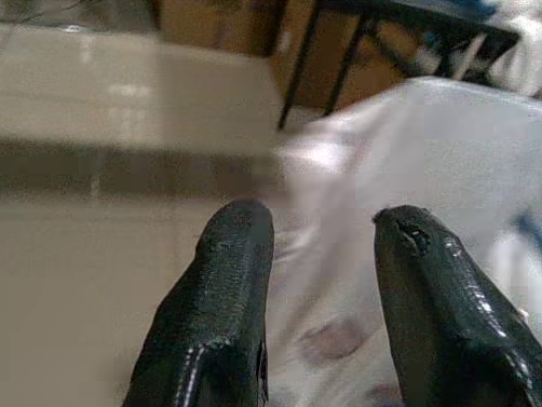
the depth at the point at (516, 226)?
(A) 5.8 inches
(B) 11.2 inches
-> (B)
How far is the point at (501, 249) from where the picture was taken?
(A) 6.1 inches
(B) 11.2 inches
-> (B)
Between the point at (3, 193) and the point at (520, 326), what's the distance?
(A) 41.7 inches
(B) 75.7 inches
(C) 23.0 inches
(D) 12.6 inches
-> (A)
distance camera the point at (524, 155)
(A) 18.8 inches
(B) 11.1 inches
-> (B)
Under 4 inches from the camera, the point at (520, 326)?
(A) Yes
(B) No
-> (A)
How far into the scene is the point at (3, 193), counting from the camera?
(A) 36.8 inches
(B) 9.5 inches
(C) 18.7 inches
(D) 72.3 inches
-> (A)
